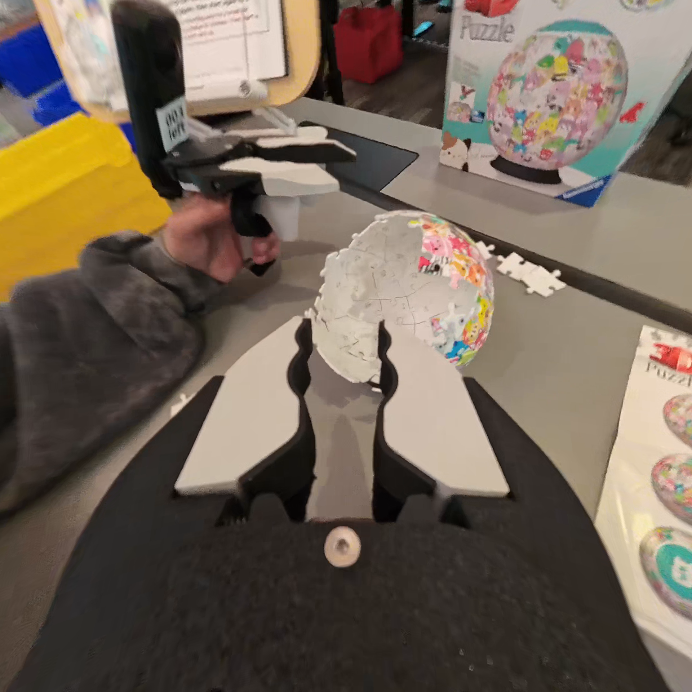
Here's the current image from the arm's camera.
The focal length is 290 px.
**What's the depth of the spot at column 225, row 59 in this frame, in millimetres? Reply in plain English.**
The distance from the camera to the spot at column 225, row 59 is 313 mm.

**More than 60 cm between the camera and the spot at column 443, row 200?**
Nope

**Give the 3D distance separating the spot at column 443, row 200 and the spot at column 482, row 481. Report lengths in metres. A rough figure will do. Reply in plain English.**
The spot at column 443, row 200 and the spot at column 482, row 481 sit about 0.38 m from each other.

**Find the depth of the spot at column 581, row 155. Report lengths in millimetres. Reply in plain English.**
Looking through the camera, the spot at column 581, row 155 is about 287 mm away.

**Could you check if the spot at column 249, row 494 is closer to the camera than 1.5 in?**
Nope

